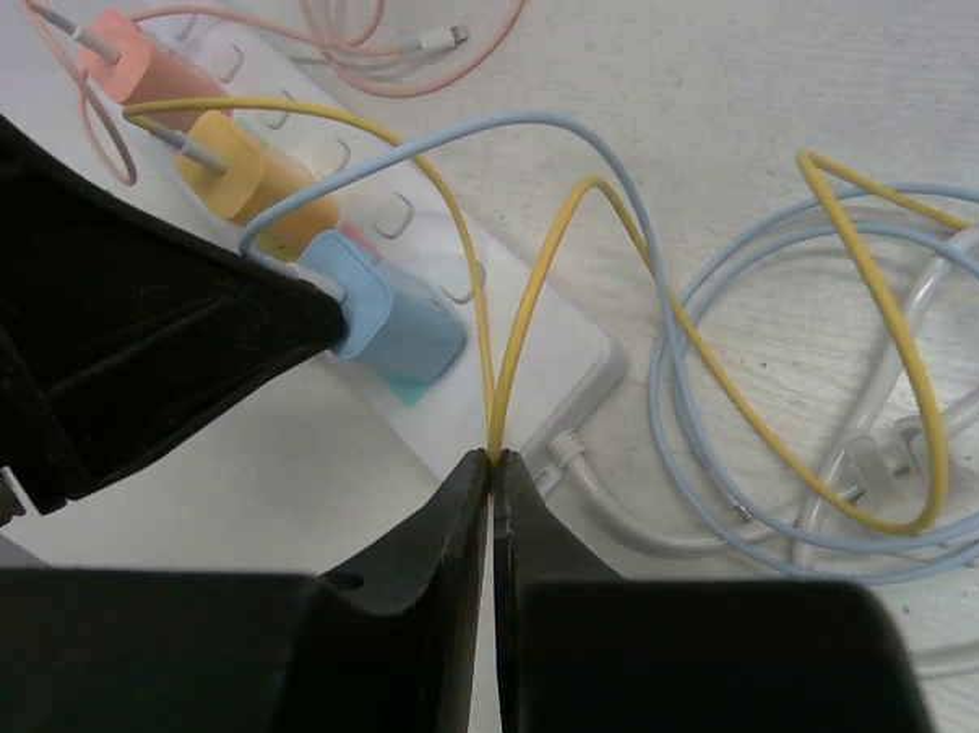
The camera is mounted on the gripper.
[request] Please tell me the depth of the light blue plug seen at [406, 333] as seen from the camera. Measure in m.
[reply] 0.194
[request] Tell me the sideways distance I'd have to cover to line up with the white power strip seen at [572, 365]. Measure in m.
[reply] right 0.023
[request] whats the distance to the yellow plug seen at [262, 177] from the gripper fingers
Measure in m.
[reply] 0.140
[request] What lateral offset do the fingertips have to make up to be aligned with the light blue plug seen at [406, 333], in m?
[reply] left 0.029
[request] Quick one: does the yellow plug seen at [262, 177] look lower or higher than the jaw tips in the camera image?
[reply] higher
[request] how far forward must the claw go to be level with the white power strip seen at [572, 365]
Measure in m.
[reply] 0.058
